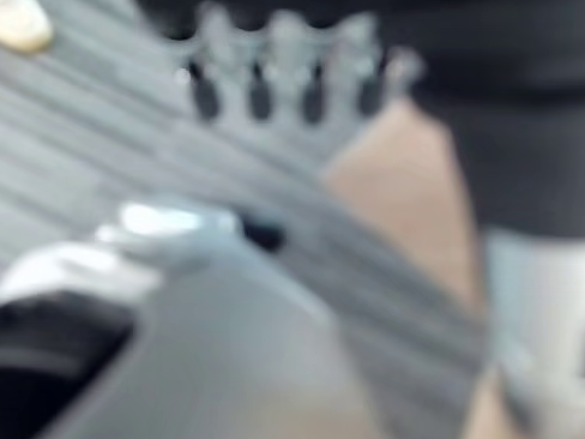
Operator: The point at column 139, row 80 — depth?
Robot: 62.6 cm
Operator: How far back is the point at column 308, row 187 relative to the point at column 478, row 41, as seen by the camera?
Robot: 54.1 cm
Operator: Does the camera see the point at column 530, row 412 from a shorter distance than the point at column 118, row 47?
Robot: yes
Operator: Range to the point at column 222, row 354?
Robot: 17.4 cm
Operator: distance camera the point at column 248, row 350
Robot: 18.3 cm
